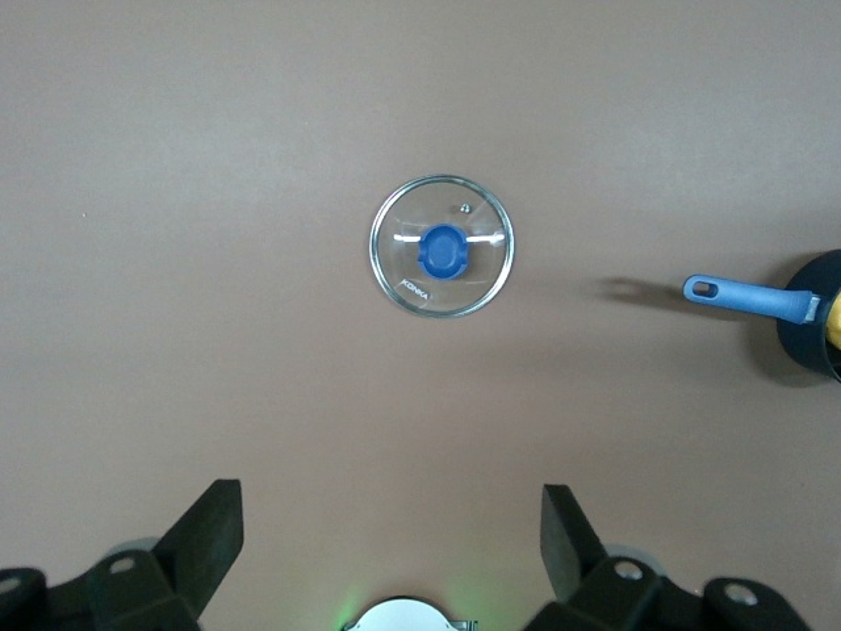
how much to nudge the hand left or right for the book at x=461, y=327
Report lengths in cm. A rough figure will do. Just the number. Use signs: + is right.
Book not found
